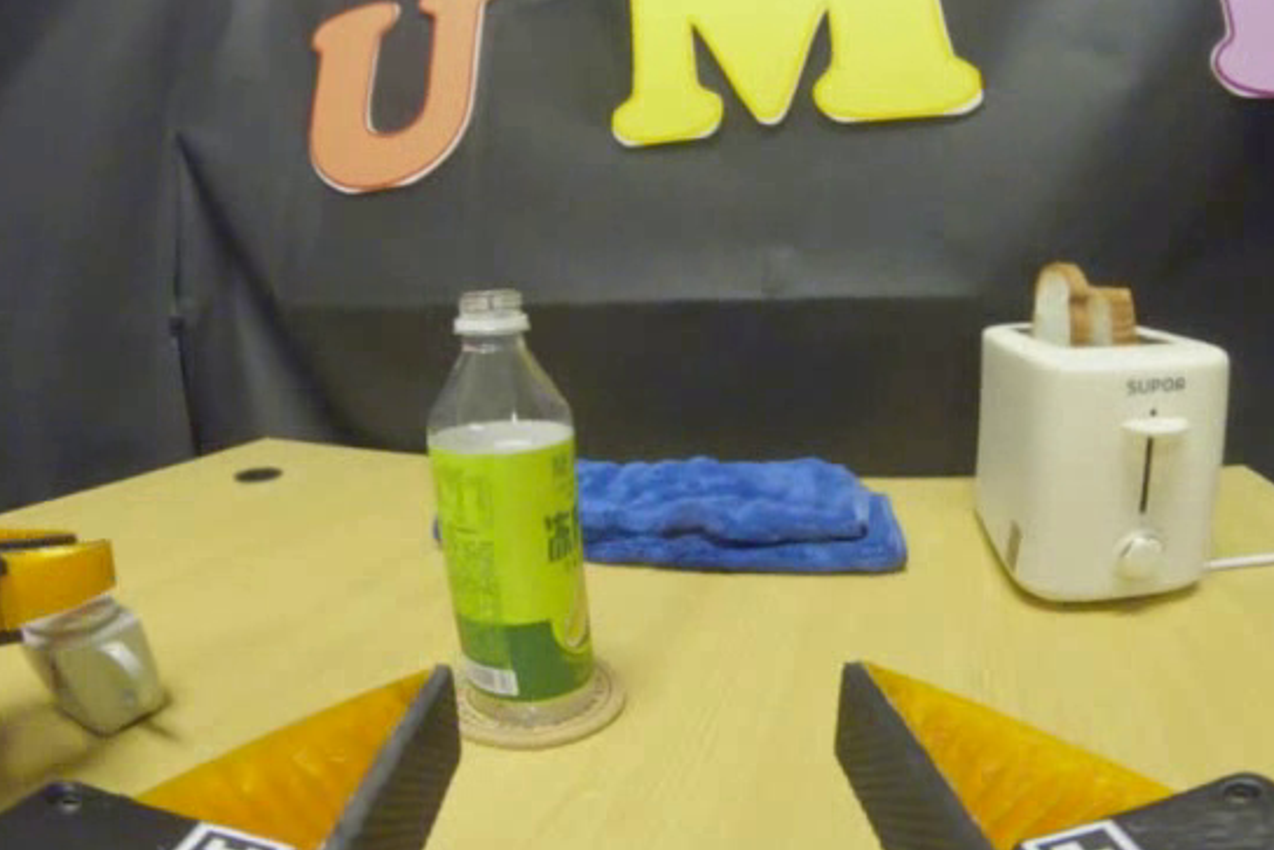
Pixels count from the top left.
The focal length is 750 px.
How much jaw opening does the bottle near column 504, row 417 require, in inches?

2.2 in.

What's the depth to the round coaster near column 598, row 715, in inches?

11.9 in.

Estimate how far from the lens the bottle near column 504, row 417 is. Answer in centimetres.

28.5 cm.

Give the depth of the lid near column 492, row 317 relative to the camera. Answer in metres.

0.295 m.

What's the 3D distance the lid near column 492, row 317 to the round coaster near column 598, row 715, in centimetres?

20.6 cm.

